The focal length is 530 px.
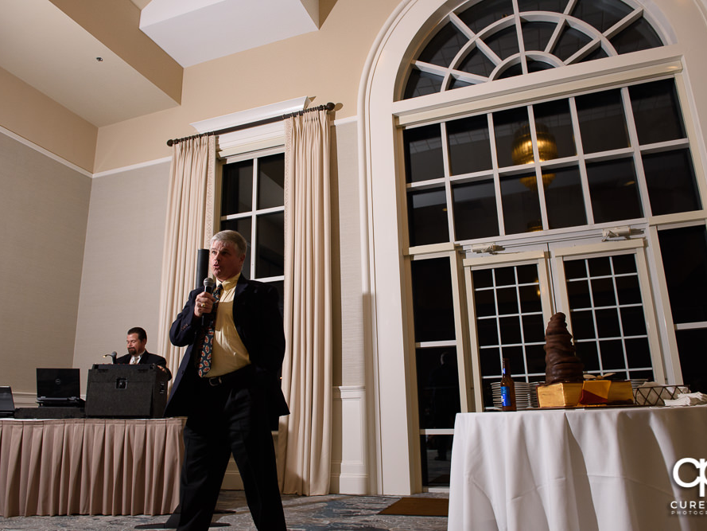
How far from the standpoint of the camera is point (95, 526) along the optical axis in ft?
10.1

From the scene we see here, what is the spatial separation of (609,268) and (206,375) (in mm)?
3471

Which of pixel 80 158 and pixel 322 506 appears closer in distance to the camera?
pixel 322 506

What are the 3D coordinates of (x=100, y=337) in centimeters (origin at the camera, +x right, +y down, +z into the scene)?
(-282, 81, 592)

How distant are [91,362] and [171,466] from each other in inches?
119

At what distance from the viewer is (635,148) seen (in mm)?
4490

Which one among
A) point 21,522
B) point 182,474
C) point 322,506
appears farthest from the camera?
point 322,506

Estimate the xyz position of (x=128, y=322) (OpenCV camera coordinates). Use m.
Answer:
(-2.46, 0.63, 5.82)

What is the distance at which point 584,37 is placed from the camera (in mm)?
4875

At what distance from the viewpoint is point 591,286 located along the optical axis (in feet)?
14.3

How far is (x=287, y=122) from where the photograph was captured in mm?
5491

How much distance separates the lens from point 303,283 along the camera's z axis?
497 cm

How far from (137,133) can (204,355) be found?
5170mm

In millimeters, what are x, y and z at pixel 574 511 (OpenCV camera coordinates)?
(660, 734, 1598)

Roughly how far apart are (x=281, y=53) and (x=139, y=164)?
2138mm

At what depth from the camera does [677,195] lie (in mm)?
4352

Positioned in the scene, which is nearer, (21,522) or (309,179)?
(21,522)

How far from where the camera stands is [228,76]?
6099mm

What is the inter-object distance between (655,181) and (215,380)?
3.99m

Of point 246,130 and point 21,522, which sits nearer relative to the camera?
point 21,522

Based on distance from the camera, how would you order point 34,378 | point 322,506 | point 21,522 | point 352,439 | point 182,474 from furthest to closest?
point 34,378, point 352,439, point 322,506, point 21,522, point 182,474

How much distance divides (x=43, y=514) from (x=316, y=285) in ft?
8.64

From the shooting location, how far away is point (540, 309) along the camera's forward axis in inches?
175
